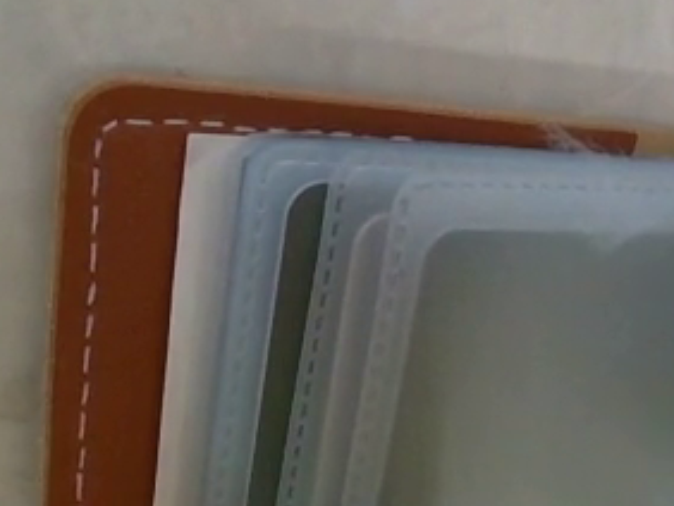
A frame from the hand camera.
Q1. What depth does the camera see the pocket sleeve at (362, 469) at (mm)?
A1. 95 mm

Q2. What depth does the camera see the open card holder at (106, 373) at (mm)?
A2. 81 mm

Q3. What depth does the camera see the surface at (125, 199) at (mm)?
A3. 78 mm

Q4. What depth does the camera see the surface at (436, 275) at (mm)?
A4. 92 mm

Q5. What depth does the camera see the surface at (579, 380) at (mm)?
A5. 106 mm

